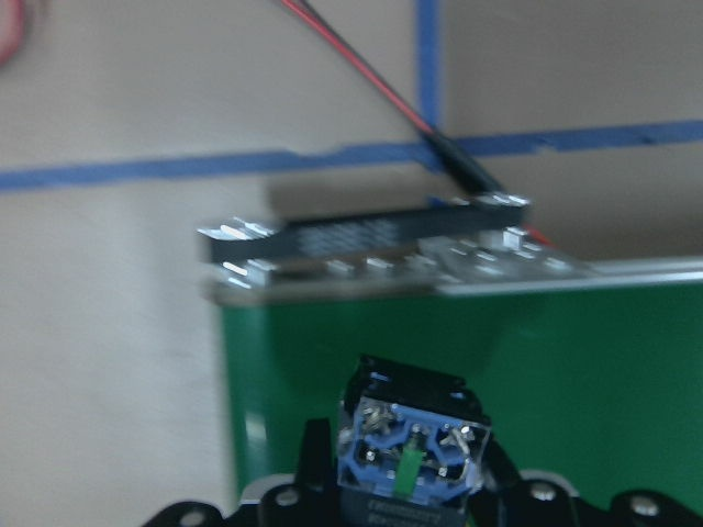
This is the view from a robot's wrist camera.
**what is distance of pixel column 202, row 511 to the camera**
10.6 cm

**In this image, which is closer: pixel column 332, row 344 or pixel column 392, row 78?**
pixel column 332, row 344

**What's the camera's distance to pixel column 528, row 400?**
19.4 cm

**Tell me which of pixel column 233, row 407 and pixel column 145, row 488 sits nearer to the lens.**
pixel column 233, row 407

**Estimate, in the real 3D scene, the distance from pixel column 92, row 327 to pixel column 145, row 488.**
8.9 cm

